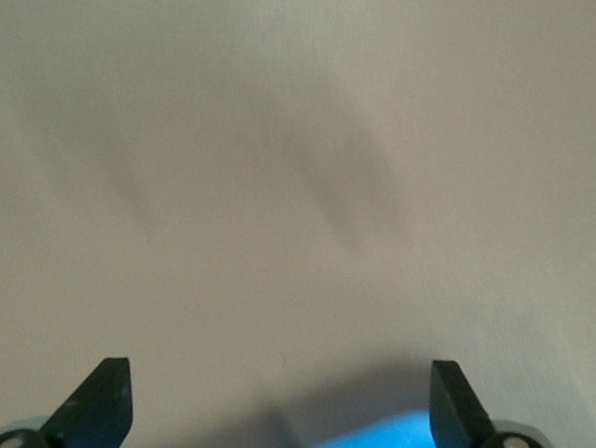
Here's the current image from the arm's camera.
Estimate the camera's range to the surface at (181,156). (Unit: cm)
~25.3 centimetres.
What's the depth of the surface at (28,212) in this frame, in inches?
~10.5 inches.
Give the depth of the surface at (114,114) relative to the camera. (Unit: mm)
~255 millimetres.
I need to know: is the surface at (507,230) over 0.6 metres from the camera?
No.
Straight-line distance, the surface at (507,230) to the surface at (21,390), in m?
~0.263 metres.
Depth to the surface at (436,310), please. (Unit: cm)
~24.3 centimetres.
